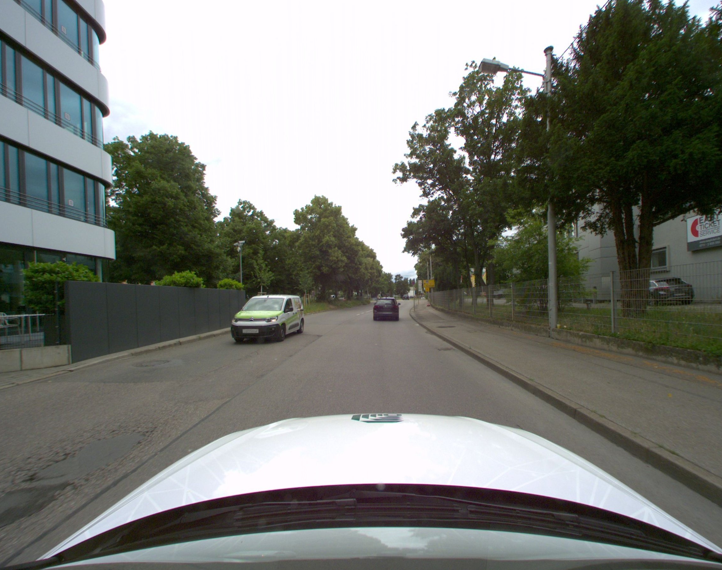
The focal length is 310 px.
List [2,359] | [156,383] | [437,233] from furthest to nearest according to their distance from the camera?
[437,233], [2,359], [156,383]

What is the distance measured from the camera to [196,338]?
11.6 metres

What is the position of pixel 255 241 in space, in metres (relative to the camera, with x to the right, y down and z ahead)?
(-14.33, -5.86, 42.92)

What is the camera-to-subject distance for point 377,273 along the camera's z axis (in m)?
66.5

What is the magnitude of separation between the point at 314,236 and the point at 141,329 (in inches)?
1253

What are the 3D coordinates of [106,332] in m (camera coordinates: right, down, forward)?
(-6.76, 1.25, 8.42)

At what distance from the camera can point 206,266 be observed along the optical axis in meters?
27.3

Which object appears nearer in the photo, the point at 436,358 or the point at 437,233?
the point at 436,358

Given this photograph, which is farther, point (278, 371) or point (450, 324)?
point (450, 324)

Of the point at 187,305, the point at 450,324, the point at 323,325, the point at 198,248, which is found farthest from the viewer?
the point at 198,248

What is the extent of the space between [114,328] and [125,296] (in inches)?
37.2

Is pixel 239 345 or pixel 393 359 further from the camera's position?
pixel 239 345

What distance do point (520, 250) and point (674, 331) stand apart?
265 inches

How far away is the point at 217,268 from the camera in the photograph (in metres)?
28.8

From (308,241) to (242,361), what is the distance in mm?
32716

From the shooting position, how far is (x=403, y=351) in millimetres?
8736

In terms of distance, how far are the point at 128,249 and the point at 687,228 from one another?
37757 millimetres

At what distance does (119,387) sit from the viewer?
18.9 ft

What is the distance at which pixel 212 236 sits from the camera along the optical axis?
30.0m

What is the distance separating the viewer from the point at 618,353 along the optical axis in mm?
6222

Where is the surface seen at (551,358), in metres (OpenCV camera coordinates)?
(4.08, 1.55, 6.34)

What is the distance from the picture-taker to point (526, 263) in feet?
38.3

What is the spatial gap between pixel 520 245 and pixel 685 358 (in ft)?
24.7
